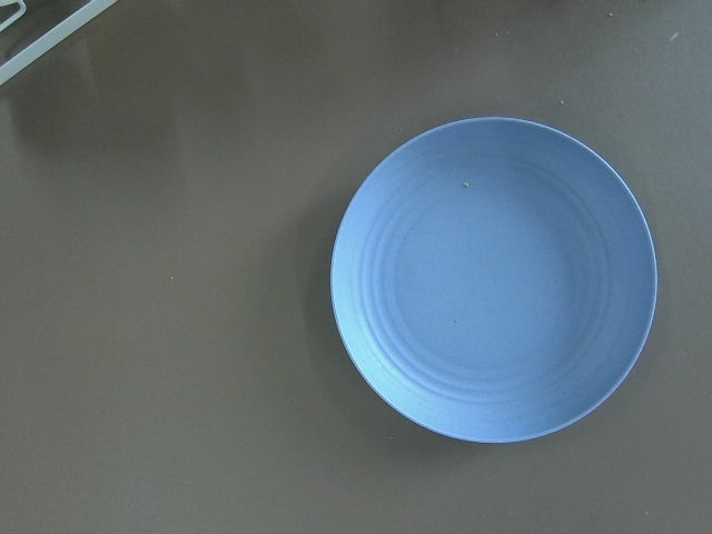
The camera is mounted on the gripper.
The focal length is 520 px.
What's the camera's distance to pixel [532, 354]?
Its depth is about 377 millimeters.
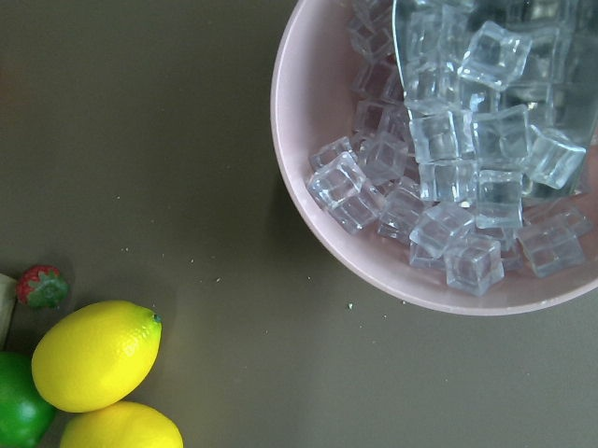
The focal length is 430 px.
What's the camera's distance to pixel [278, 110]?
Its depth is about 216 millimeters.
